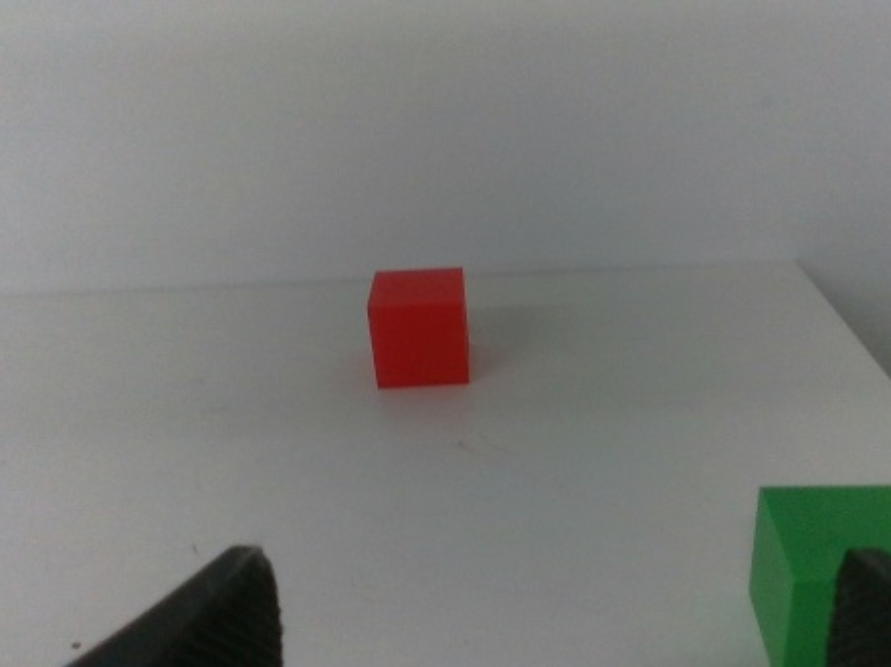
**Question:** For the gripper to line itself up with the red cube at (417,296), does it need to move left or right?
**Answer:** Left

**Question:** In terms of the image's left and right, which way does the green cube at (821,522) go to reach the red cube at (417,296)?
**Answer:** Left

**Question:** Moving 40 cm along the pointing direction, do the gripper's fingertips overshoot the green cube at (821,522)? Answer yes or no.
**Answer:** Yes

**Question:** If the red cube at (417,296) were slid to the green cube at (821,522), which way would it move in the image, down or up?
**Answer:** Down

